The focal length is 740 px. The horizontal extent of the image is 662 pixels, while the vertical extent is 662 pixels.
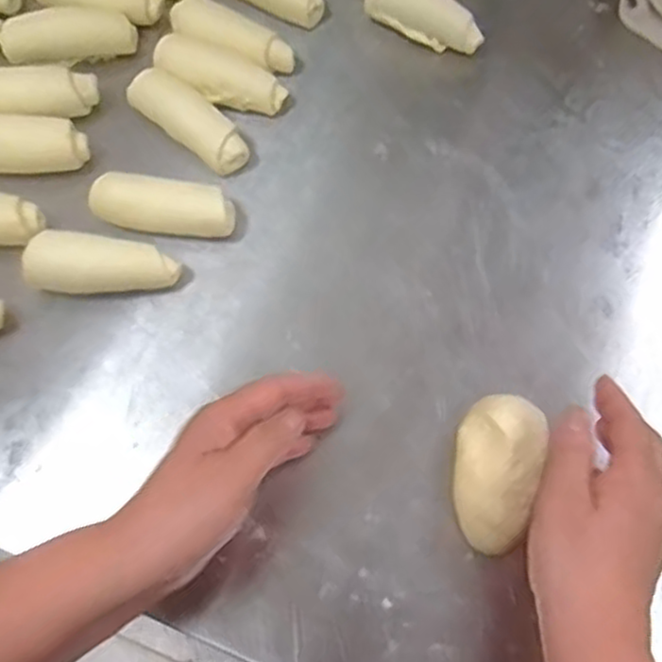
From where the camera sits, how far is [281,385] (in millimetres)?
404

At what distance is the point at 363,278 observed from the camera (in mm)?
493

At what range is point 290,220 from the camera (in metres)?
0.515

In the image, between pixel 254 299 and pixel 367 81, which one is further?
pixel 367 81

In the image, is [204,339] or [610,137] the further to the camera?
[610,137]

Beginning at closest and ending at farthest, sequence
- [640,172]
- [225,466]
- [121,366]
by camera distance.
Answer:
[225,466], [121,366], [640,172]

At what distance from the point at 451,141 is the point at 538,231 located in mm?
93

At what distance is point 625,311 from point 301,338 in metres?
0.216

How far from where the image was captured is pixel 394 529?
0.427 metres

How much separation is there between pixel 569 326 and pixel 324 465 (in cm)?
18.4

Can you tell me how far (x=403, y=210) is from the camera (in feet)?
1.683

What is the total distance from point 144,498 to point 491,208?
305 mm

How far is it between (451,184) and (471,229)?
0.038m

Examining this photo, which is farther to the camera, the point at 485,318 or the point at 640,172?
the point at 640,172

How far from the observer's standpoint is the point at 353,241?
1.656 feet

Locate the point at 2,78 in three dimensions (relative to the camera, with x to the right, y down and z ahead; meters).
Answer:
(-0.234, -0.180, 0.534)

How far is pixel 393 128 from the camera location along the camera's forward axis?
0.542 metres

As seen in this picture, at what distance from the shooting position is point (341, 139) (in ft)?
1.782

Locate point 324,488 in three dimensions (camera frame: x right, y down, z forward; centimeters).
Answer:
(-0.4, 9.4, 43.8)

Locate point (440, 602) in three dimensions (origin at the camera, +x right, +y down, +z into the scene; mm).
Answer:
(62, 152, 411)

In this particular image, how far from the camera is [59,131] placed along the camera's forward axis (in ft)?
1.688

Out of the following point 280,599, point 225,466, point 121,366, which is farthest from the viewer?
point 121,366

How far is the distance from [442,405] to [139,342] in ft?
0.646
